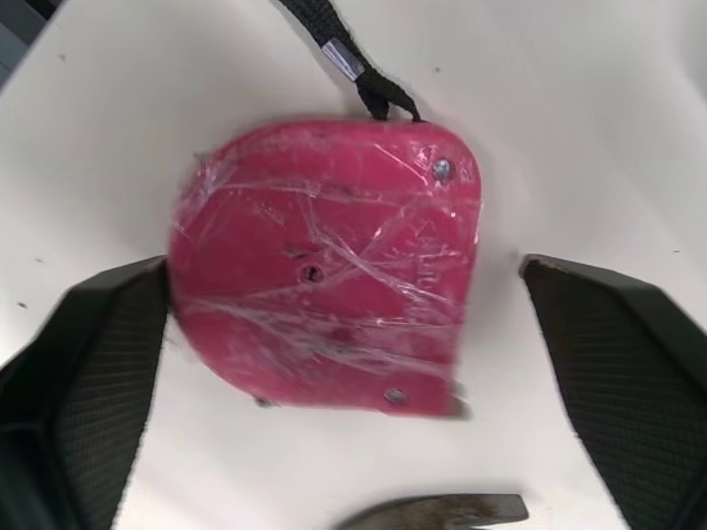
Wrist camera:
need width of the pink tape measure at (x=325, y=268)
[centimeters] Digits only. 5.4
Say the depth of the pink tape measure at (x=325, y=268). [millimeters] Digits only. 86
